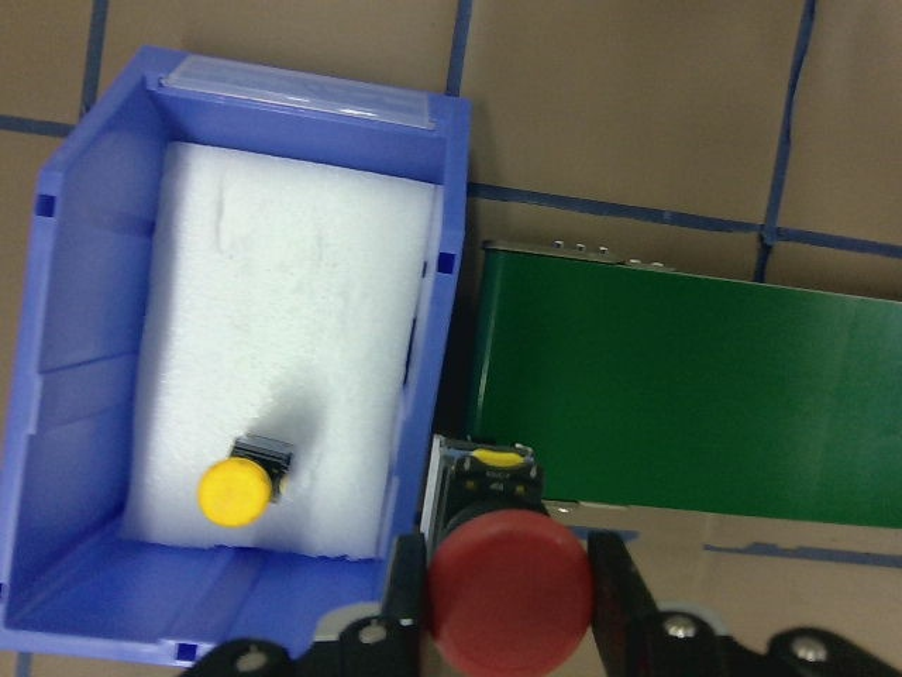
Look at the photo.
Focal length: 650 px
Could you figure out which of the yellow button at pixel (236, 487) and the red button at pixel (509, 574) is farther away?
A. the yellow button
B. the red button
A
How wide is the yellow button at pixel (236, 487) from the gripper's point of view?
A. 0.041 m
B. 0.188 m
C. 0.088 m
A
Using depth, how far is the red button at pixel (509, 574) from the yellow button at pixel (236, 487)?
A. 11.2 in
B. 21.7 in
A
